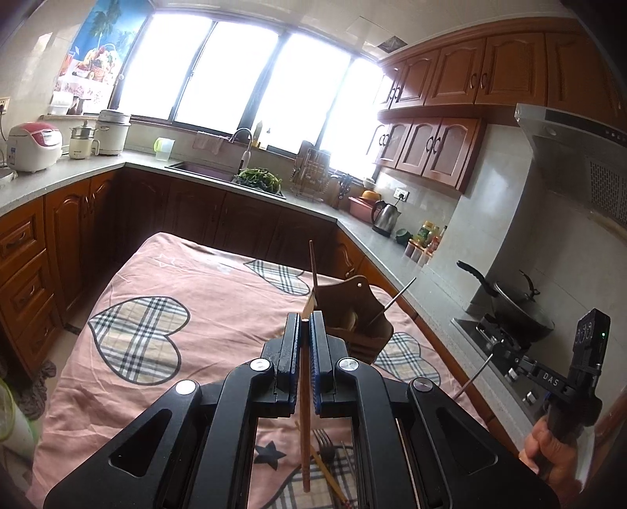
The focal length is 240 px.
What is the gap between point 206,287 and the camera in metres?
0.512

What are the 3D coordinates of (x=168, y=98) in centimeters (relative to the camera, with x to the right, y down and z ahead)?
(-117.6, -140.1, 154.9)

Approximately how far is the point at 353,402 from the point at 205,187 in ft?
4.707

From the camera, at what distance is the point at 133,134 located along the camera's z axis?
148.0 cm

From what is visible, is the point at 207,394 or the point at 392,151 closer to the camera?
the point at 207,394

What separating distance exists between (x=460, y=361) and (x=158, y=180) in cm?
164.6

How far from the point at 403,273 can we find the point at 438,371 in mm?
542

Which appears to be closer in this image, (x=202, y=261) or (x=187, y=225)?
(x=202, y=261)

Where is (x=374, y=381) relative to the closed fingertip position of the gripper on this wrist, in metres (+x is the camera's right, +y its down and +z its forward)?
(0.024, 0.005, -0.062)

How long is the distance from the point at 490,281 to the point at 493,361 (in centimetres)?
42.0

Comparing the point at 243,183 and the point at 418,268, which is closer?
the point at 418,268

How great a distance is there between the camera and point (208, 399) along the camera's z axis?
0.063 meters

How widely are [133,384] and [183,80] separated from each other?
2.275 m

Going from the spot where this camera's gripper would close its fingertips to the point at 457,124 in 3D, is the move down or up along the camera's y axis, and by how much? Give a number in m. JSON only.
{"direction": "up", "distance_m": 0.762}

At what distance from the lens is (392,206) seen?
1607mm

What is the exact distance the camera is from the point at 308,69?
5.588 ft

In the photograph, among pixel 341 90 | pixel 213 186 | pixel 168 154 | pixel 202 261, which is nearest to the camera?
pixel 202 261

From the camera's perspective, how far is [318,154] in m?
1.700

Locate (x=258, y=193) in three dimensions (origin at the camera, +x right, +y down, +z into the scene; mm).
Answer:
(-258, -374, 1384)

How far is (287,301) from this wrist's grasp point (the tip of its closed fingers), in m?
0.464

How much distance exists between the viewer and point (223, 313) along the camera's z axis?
0.463 m

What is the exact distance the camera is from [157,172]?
3.902 feet

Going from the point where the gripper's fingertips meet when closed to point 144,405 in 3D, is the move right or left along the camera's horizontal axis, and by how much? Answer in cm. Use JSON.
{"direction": "left", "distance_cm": 20.5}

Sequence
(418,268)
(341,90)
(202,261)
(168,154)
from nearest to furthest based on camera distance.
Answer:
1. (202,261)
2. (418,268)
3. (168,154)
4. (341,90)

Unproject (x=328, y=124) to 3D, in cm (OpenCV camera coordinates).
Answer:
(24.0, -120.4, 196.3)

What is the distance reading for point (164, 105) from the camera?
5.161 ft

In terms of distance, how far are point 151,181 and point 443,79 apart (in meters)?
1.834
